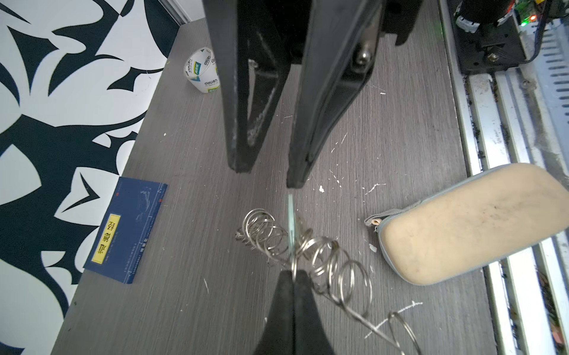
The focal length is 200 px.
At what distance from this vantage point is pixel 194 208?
390 mm

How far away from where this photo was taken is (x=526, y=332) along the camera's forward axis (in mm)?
199

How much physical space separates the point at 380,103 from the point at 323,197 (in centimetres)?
17.4

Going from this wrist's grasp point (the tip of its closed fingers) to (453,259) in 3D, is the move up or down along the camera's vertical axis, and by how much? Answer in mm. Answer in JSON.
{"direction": "down", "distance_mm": 35}

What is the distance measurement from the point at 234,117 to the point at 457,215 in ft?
0.80

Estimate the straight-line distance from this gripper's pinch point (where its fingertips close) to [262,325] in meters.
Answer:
0.25

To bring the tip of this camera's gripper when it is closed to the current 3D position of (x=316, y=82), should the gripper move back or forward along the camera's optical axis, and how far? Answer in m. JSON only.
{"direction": "back", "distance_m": 0.023}

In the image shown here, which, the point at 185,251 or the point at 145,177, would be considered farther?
the point at 145,177

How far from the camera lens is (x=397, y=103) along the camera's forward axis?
323 millimetres

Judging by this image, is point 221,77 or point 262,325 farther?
point 262,325

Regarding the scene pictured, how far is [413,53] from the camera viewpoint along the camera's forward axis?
1.122 ft

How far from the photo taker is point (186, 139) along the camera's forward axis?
465 millimetres

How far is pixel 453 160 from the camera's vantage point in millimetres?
269

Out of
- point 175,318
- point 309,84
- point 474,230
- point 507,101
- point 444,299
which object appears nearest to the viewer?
point 309,84

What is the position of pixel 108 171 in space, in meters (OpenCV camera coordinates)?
(-0.469, 0.005, 0.506)

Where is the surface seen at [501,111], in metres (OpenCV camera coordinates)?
(0.290, -0.075, 0.275)

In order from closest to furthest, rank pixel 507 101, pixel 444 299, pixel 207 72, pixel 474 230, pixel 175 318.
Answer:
pixel 474 230 → pixel 444 299 → pixel 507 101 → pixel 175 318 → pixel 207 72

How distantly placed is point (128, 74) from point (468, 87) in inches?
30.45

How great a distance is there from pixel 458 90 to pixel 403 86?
0.241 feet

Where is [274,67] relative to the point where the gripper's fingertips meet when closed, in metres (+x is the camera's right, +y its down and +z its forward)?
(-0.009, -0.106, 0.020)

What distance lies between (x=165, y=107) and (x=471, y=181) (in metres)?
0.65

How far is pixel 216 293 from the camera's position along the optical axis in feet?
1.04

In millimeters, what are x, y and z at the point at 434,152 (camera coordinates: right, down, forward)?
(201, -23, 281)

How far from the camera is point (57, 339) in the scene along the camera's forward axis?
0.40 meters

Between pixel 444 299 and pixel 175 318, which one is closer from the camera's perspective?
pixel 444 299

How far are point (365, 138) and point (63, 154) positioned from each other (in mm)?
630

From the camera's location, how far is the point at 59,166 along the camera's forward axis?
429 millimetres
